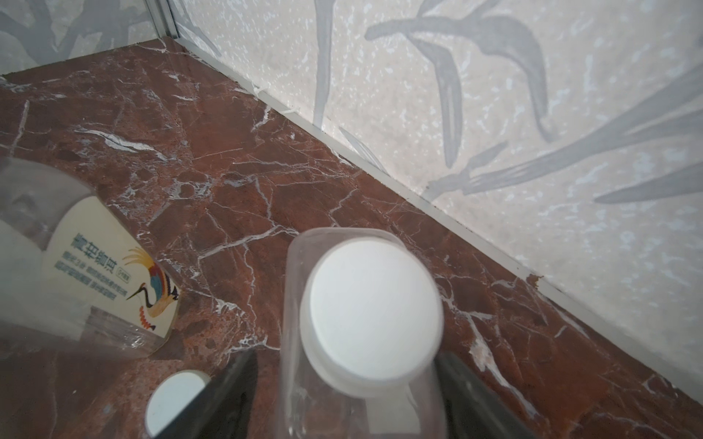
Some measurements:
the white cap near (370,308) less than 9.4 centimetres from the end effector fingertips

yes

